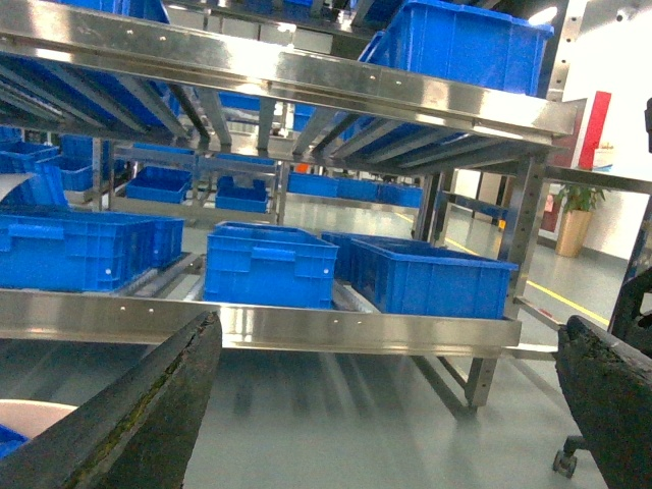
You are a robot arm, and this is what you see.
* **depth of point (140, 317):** 87.3 centimeters
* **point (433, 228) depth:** 174.6 centimeters
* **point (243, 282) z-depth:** 97.2 centimeters
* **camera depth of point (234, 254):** 95.5 centimeters
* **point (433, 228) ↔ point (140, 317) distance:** 123.5 centimeters
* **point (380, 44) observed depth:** 107.2 centimeters
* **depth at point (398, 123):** 104.0 centimeters
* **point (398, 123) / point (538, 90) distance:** 38.4 centimeters
